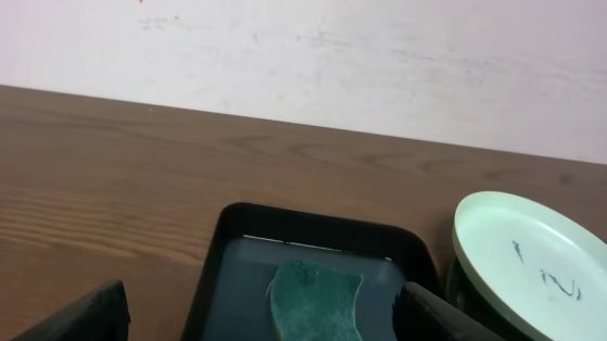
Operator: If I wanted my jaws lined up with the rectangular black tray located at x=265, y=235, how far would I slide sideways (mm)?
Robot: right: 3
Operator: distance left right from fingers to the green sponge (mm)?
Robot: right: 45
Operator: Estimate how much forward motion is left before the fingertips draw even with the scribbled mint plate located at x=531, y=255. (in mm)
Robot: 213
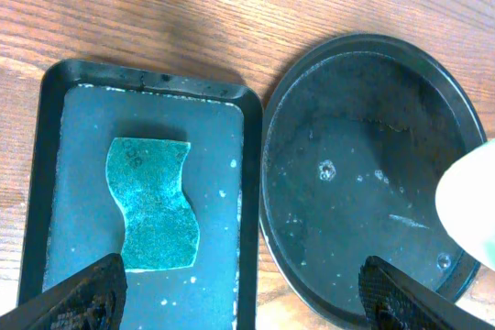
Operator: If I wanted my jaws lined up with the rectangular black tray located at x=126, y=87, how far would I slide sideways (mm)?
Robot: left: 113
Operator: distance left right from fingers to the green sponge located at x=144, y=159 (mm)?
Robot: left: 87
Operator: Estimate how much forward motion is left before the fingertips draw even with the green sponge. (in mm)
Robot: 167
